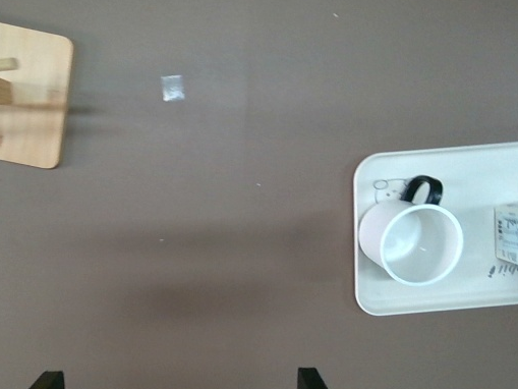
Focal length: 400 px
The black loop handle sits 487 mm from the camera.
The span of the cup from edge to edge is 97 mm.
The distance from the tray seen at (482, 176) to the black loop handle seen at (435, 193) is 91 mm.
